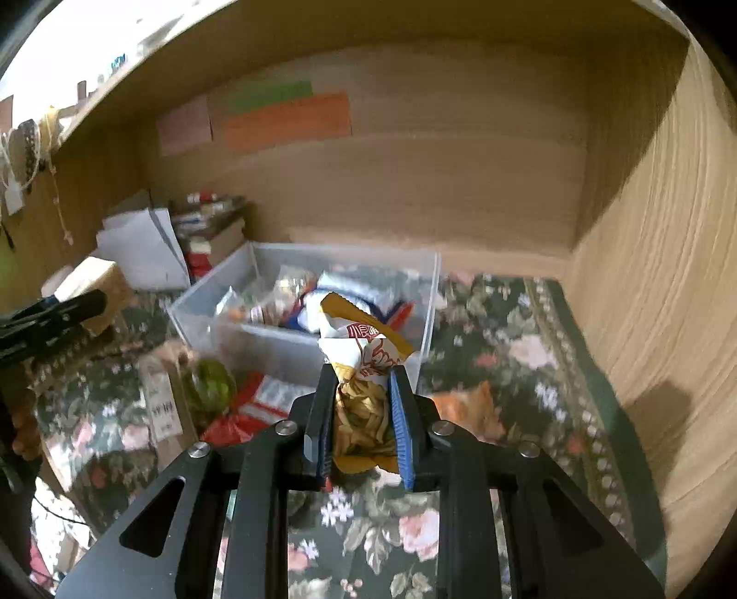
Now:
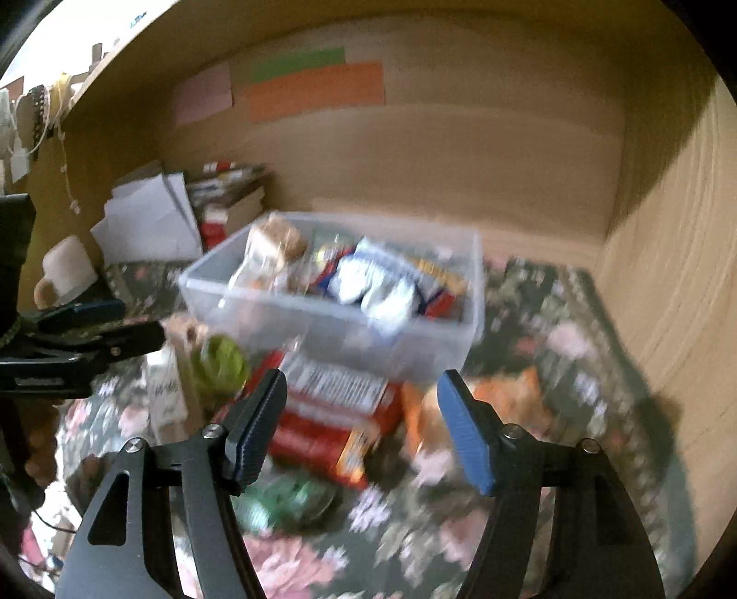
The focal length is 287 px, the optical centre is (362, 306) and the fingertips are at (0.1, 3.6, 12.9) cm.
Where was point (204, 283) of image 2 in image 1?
[191, 312]
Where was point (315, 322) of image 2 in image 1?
[288, 349]
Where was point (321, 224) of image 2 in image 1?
[296, 254]
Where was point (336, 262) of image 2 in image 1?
[302, 297]
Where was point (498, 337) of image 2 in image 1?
[460, 353]
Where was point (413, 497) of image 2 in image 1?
[375, 497]
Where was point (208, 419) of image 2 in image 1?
[200, 434]
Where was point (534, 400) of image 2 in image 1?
[488, 410]
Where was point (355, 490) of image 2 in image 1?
[324, 492]
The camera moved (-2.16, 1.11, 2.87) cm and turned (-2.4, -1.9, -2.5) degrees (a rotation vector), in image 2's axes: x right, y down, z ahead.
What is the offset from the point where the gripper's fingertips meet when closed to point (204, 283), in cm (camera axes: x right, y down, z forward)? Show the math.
In image 1: (191, 312)
Lens distortion: too large to triangulate
Depth ≈ 21.1 cm
Right of the camera ≈ -13.1 cm
Down from the camera ≈ -1.9 cm
Offset = (right, down, depth) − fingertips = (-13.1, -1.9, 21.1) − (0.1, 3.6, 12.9) = (-13.2, -5.5, 8.2) cm
Would the fingertips close on that exact spot? no
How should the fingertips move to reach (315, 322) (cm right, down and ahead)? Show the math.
In image 1: (288, 349)
Lens distortion: too large to triangulate
Depth ≈ 19.7 cm
Right of the camera = (x − centre x) × depth / focal length = (315 − 362) × 19.7 / 287 = -3.2 cm
Down from the camera = (y − centre y) × depth / focal length = (322 − 306) × 19.7 / 287 = 1.1 cm
Offset = (right, down, depth) − fingertips = (-3.2, 1.1, 19.7) − (0.1, 3.6, 12.9) = (-3.3, -2.5, 6.8) cm
Would the fingertips close on that exact spot? no
